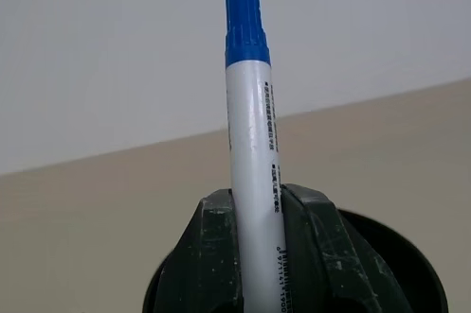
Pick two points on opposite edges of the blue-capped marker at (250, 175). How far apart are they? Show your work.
True span ≈ 1.2 cm
Endpoints: (231, 177), (280, 174)
Apparent span = √((280 − 231)² + (177 − 174)²) = 49 px
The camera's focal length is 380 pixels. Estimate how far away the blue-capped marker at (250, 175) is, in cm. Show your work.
Depth = focal length × true span / apparent span = 380 × 1.2 / 49 = 9.3 cm
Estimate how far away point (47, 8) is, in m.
0.49
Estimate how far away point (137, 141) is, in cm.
58.6
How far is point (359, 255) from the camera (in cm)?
6.6
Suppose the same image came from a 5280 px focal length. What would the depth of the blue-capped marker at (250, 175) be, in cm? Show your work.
Depth = focal length × true span / apparent span = 5280 × 1.2 / 49 = 129.3 cm
